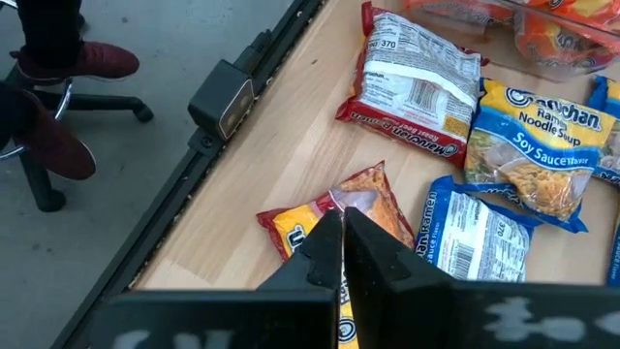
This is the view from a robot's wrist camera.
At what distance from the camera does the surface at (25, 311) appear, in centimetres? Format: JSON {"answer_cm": 91.1}
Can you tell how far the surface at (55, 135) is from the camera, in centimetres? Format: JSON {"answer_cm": 71.9}
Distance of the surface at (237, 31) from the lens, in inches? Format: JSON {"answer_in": 44.1}
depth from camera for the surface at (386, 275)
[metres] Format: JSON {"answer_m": 0.063}
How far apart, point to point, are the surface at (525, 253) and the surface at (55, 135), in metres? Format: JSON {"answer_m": 0.906}
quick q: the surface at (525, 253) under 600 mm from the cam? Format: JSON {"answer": true}
